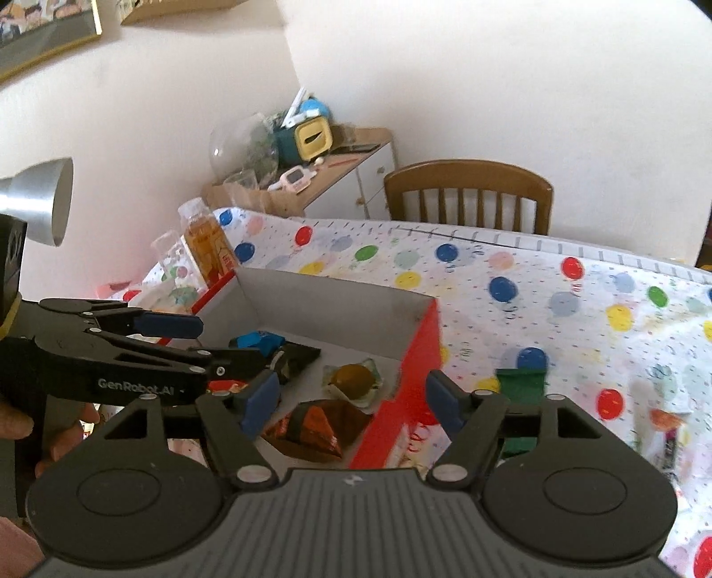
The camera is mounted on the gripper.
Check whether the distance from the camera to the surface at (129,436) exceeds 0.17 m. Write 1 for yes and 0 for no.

0

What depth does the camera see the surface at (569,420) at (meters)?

0.072 m

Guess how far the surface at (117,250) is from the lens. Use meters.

0.672 m

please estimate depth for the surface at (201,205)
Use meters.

0.475 m

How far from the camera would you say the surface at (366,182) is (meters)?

0.991 m

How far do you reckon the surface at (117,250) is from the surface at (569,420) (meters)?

0.887 m

